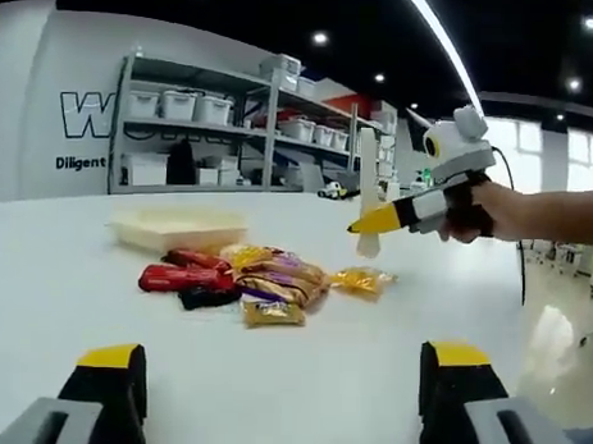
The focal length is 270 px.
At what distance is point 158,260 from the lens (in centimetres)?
28.3

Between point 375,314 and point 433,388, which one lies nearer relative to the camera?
point 433,388

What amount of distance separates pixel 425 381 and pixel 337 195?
1.25 meters

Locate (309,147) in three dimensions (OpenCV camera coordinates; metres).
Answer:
(0.160, -0.900, 3.202)

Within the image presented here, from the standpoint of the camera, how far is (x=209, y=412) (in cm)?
9.7

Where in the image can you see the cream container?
(179, 227)

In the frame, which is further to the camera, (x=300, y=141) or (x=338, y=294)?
(x=300, y=141)

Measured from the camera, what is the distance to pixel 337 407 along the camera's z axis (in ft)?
0.36

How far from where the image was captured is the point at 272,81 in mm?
2525

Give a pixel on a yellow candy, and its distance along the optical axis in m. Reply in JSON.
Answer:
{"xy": [363, 282], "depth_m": 0.258}

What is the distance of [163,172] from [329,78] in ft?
10.33

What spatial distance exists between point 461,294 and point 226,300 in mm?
248

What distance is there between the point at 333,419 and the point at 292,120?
3069 millimetres

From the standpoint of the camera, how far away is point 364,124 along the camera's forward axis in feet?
12.88

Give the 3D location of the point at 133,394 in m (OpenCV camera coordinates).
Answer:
(-0.055, 0.059, 0.066)

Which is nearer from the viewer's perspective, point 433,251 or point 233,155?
point 433,251

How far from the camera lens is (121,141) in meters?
1.68

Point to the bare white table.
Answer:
(21, 293)

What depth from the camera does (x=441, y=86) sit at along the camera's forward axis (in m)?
3.99

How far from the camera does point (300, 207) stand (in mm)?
899
